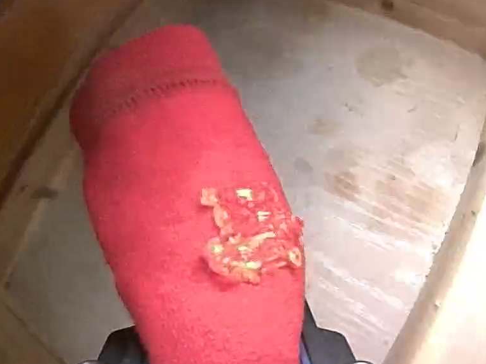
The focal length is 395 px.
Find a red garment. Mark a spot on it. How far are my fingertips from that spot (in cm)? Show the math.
Where the fingertips would meet: pixel (228, 294), depth ≈ 13.1 cm
Red garment: pixel (193, 235), depth ≈ 8.5 cm
Forward = object depth - fingertip depth = 8.5 - 13.1 = -4.6 cm
Right of the fingertips ≈ -0.7 cm
Down from the fingertips ≈ -2.5 cm
Total distance = sqrt(forward^2 + right^2 + down^2) = sqrt((-4.6)^2 + (-0.7)^2 + (-2.5)^2) = 5.3 cm
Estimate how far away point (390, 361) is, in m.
0.18
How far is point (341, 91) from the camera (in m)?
0.26
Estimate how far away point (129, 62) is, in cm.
10.0
